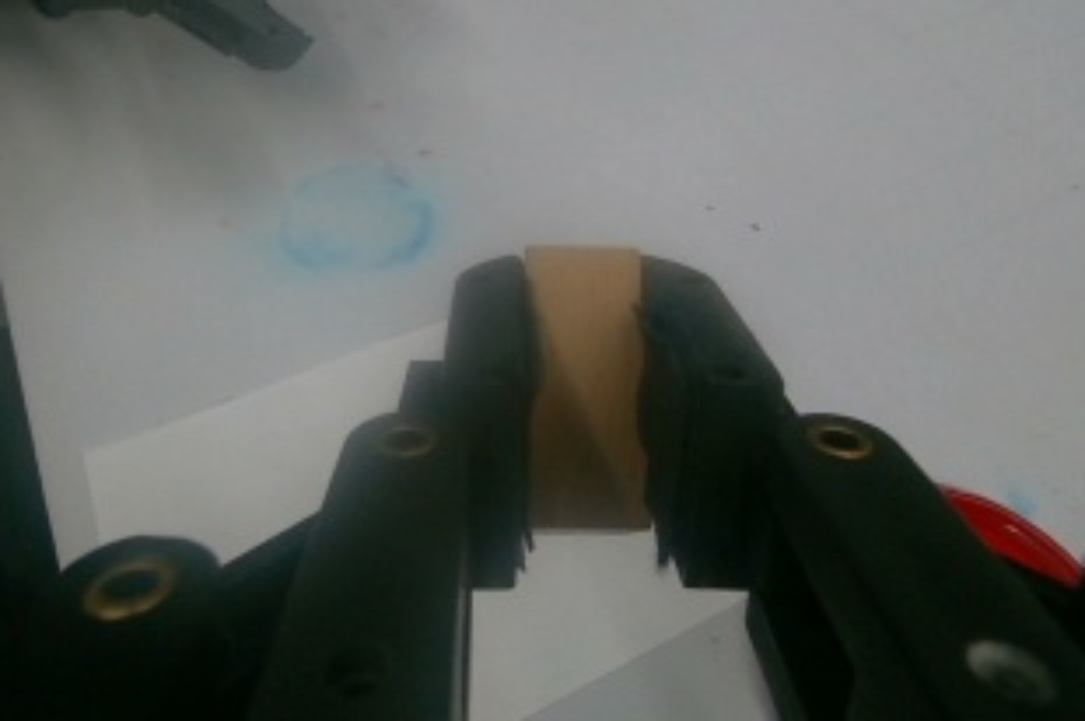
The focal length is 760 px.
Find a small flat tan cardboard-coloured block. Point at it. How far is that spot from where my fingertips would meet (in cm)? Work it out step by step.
Where the fingertips would meet: pixel (576, 345), depth: about 11.2 cm
Small flat tan cardboard-coloured block: pixel (582, 390), depth: about 9.7 cm
Ahead = object depth - fingertip depth = 9.7 - 11.2 = -1.5 cm
Right of the fingertips: about 0.0 cm
Down from the fingertips: about 0.5 cm
Straight-line distance = sqrt(ahead^2 + right^2 + down^2) = sqrt((-1.5)^2 + 0.0^2 + 0.5^2) = 1.6 cm
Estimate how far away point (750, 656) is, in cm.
18.1
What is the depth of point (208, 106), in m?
0.27
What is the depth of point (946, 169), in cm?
27.3
